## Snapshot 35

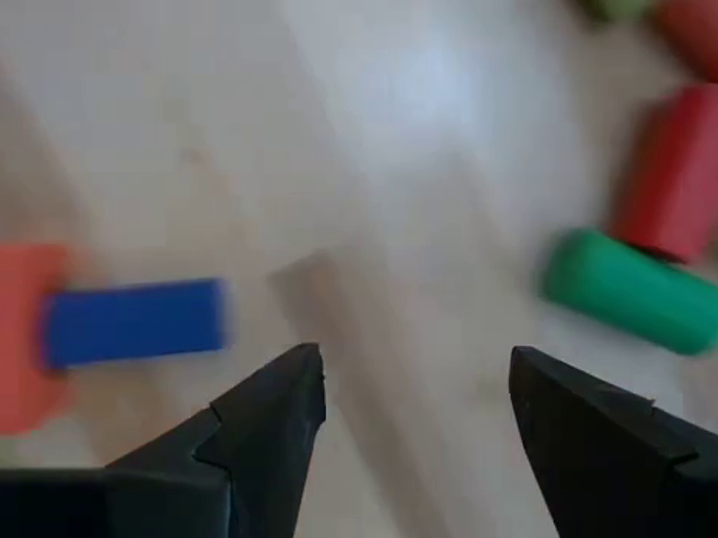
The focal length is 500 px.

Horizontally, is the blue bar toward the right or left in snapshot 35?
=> Left
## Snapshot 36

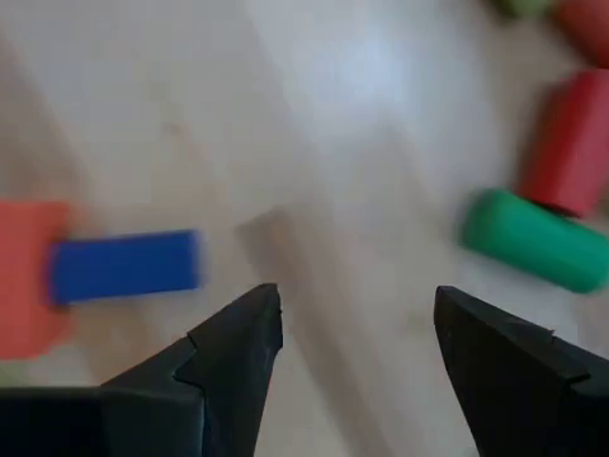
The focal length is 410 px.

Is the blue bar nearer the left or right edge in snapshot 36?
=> Left
